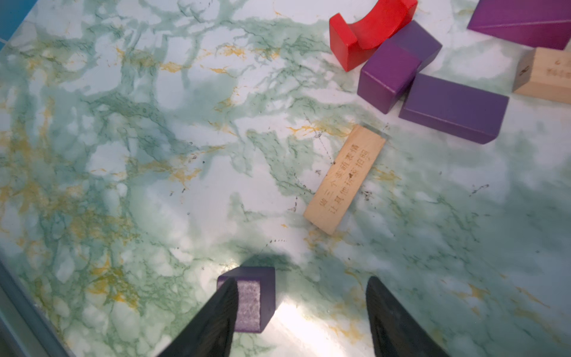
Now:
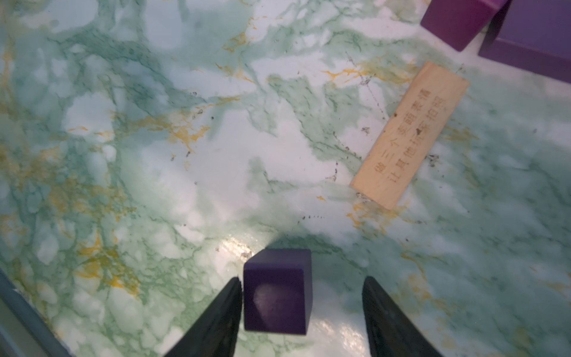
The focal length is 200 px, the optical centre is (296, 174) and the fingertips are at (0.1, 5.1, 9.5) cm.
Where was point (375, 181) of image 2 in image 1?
[320, 213]
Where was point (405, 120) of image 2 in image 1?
[341, 167]
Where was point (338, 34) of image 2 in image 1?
[298, 99]
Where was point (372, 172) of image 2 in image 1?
[318, 206]
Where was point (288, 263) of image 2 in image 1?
[258, 277]
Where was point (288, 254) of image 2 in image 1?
[258, 270]
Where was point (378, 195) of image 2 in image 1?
[322, 223]
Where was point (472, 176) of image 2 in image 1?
[397, 207]
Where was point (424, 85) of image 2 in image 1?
[354, 141]
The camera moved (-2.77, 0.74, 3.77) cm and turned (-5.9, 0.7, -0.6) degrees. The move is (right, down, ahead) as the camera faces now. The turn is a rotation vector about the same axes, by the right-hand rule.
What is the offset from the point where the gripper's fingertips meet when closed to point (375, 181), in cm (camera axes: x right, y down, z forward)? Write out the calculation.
In image 1: (320, 213)
Lens distortion: small
Without the rotation = (320, 213) rotated by (5.9, -0.7, 0.6) degrees = (317, 192)
Disparity in x = 317 − 375 = -58 px
Pixels from centre = 317 − 296 = 21 px
Depth = (focal length × move right − pixels from centre × move ahead) ÷ disparity = (200 × (-2.77) − 21 × 3.77) ÷ (-58) = (-554 − 79.17) ÷ (-58) = -633.17 ÷ (-58) = 10.9 cm
Right of the camera = (x − centre x) × depth ÷ focal length = (375 − 296) × 10.9 ÷ 200 = 4.3 cm
Down from the camera = (y − centre y) × depth ÷ focal length = (181 − 174) × 10.9 ÷ 200 = 0.4 cm
Offset = (right, down, depth) − fingertips = (4.3, 0.4, 10.9) − (0.1, 5.1, 9.5) = (4.2, -4.7, 1.4) cm
Between the fingers? no
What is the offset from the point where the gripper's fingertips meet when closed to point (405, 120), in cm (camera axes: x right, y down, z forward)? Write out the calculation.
In image 1: (341, 167)
Lens distortion: small
Without the rotation = (341, 167) rotated by (5.9, -0.7, 0.6) degrees = (339, 147)
Disparity in x = 339 − 405 = -66 px
Pixels from centre = 339 − 296 = 43 px
Depth = (focal length × move right − pixels from centre × move ahead) ÷ disparity = (200 × (-2.77) − 43 × 3.77) ÷ (-66) = (-554 − 162.11) ÷ (-66) = -716.11 ÷ (-66) = 10.9 cm
Right of the camera ≈ 6.0 cm
Down from the camera ≈ -2.7 cm
Offset = (right, down, depth) − fingertips = (6.0, -2.7, 10.9) − (0.1, 5.1, 9.5) = (5.9, -7.8, 1.4) cm
Between the fingers? no
